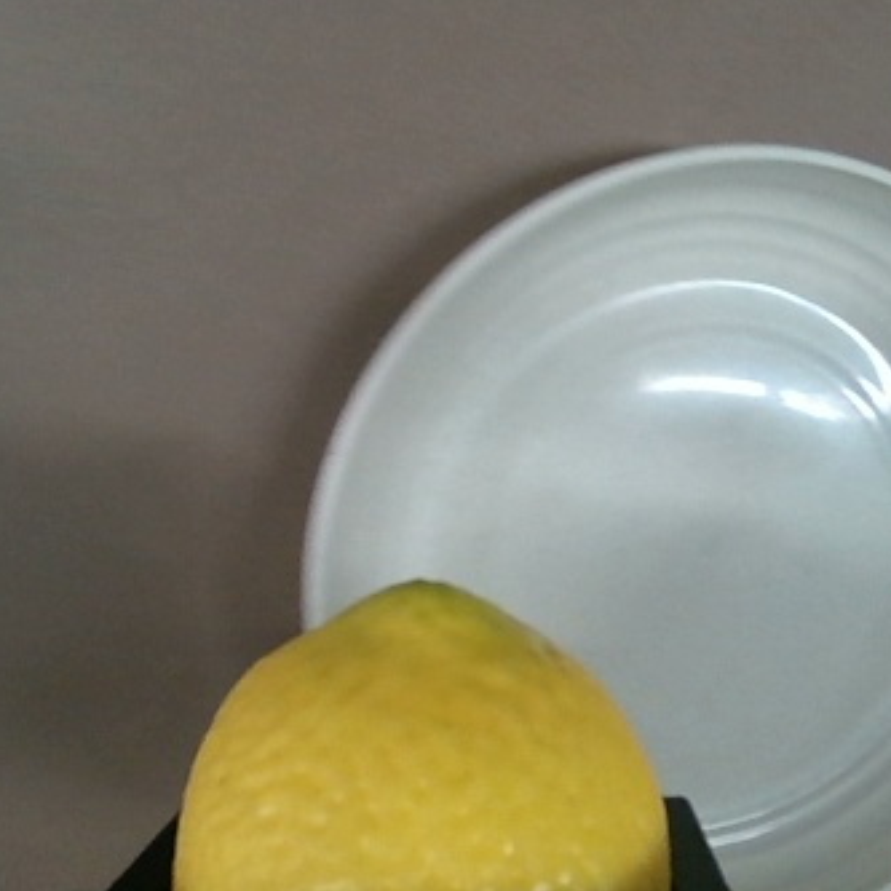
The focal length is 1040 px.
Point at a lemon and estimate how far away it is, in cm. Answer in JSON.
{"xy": [421, 857], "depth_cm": 10.4}
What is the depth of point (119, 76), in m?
0.22
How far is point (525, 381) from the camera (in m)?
0.24
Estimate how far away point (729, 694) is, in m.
0.27
